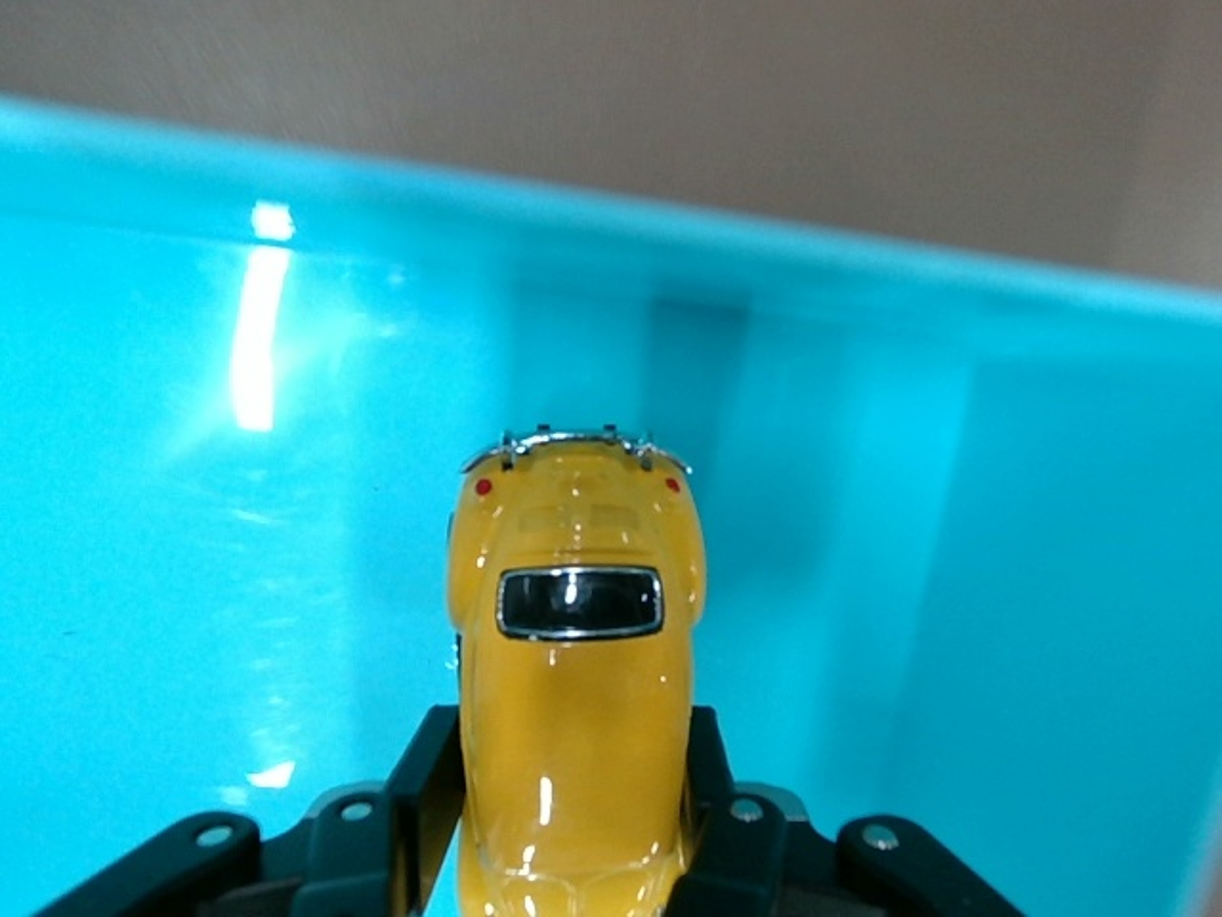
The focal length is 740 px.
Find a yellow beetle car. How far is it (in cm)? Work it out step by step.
Location: (575, 535)
Edges: (461, 671), (692, 671)
Span in the image = 692 - 461 = 231 px
True span ≈ 4.0 cm
Depth = focal length × true span / span in the image = 740 × 4.0 / 231 = 12.8 cm
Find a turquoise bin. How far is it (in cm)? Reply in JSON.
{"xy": [951, 449], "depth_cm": 23.5}
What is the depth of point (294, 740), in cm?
21.3
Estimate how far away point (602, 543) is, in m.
0.123
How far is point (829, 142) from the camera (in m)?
0.206
